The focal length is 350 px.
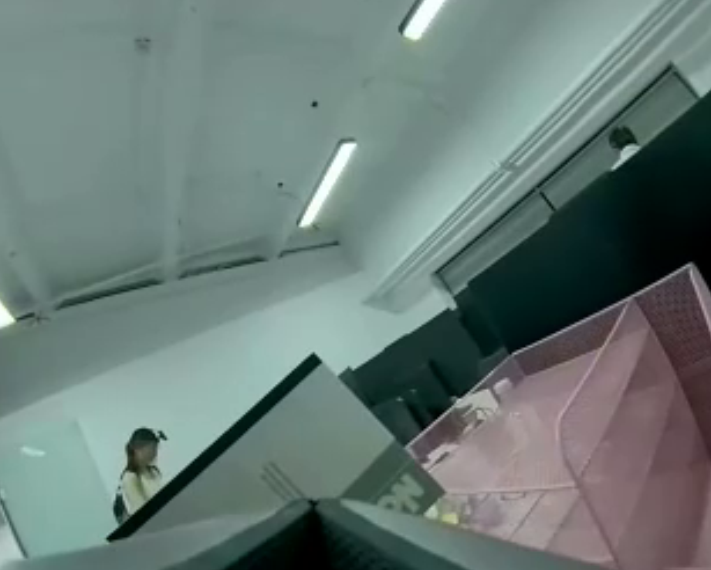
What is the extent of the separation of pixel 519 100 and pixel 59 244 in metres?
4.14

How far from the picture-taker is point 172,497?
0.18 metres

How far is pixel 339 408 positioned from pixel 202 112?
2749 mm

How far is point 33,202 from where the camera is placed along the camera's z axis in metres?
1.95

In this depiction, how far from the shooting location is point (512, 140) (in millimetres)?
2922

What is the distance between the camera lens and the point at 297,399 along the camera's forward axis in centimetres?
22.3

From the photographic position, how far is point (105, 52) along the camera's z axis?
1.54 m

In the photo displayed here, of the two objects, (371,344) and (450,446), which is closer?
(450,446)

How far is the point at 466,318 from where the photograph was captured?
1215 mm

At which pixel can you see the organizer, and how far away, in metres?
(626, 436), 0.245 metres

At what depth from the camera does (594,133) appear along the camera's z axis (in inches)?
107.88

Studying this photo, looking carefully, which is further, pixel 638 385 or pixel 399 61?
pixel 399 61

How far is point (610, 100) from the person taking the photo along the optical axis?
2.38 metres

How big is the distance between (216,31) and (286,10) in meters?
0.49

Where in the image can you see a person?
(142,471)

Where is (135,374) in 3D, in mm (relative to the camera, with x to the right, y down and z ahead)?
(-2054, 817, 2831)

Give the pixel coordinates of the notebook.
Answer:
[274,427]

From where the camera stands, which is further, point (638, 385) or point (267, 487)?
point (638, 385)

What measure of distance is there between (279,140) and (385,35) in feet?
4.14

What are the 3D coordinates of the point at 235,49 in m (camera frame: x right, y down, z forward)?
(-0.775, -1.600, 2.053)
